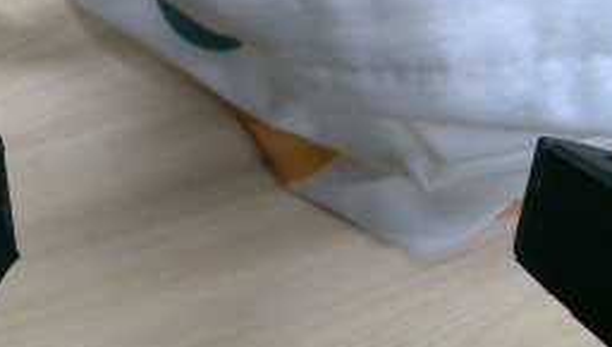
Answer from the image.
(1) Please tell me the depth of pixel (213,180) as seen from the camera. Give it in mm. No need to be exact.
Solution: roughly 179 mm
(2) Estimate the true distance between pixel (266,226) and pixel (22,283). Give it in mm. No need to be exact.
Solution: roughly 84 mm
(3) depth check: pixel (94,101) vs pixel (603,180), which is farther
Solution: pixel (94,101)
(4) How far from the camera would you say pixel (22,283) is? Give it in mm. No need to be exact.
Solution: roughly 161 mm
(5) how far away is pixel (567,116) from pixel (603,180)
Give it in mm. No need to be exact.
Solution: roughly 32 mm
